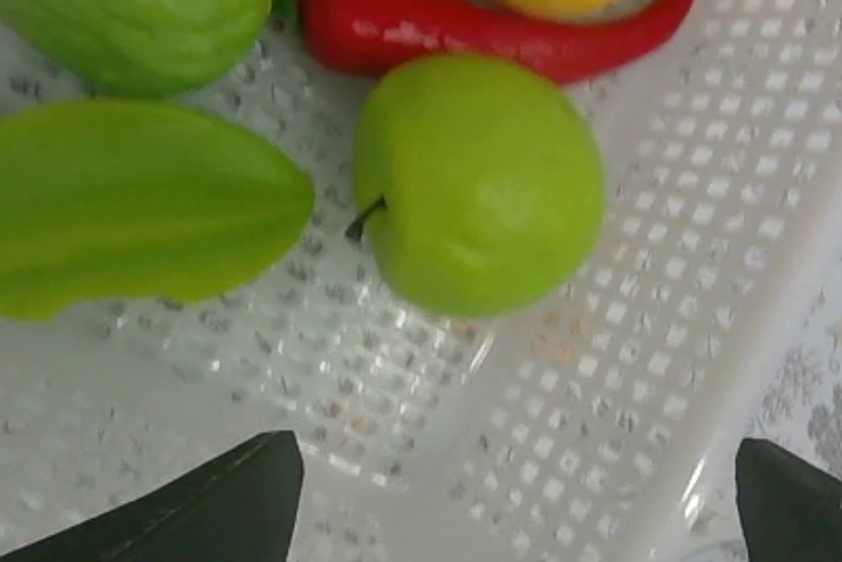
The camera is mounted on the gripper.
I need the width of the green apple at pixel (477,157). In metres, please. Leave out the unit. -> 0.071
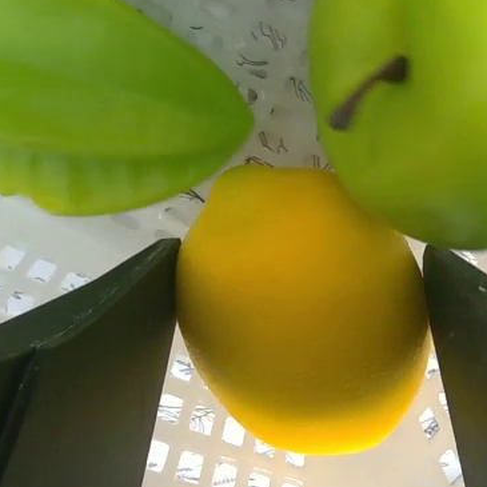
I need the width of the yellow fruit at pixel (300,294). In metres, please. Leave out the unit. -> 0.061
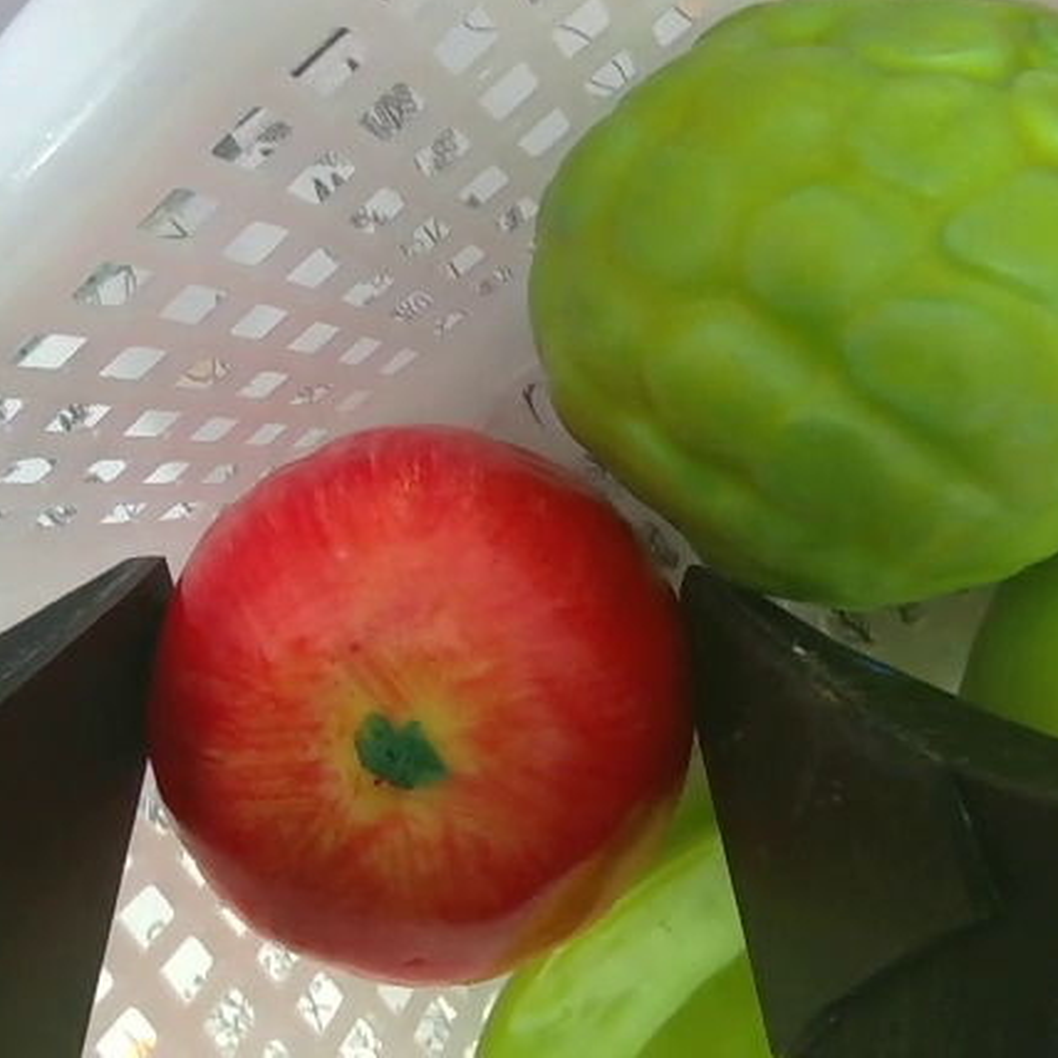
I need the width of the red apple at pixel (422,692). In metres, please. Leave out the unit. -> 0.065
